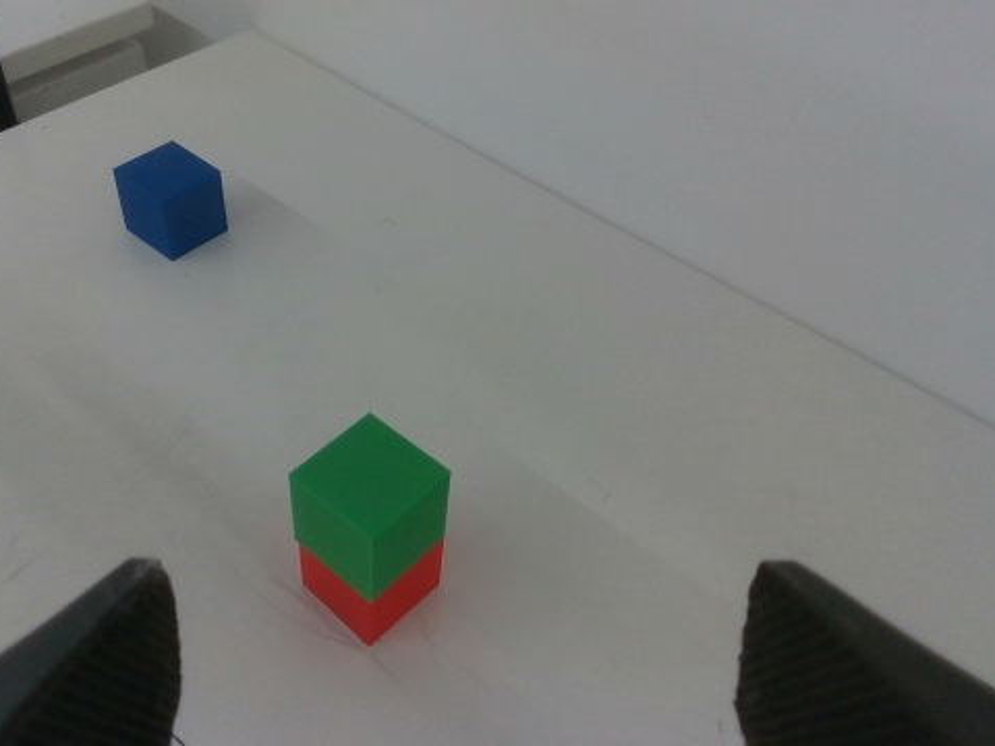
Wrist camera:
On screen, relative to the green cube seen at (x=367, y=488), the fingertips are lower.
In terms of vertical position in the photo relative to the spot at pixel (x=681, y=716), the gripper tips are further up.
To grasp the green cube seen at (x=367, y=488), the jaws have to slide left.
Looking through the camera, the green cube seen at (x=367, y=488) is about 0.404 m away.
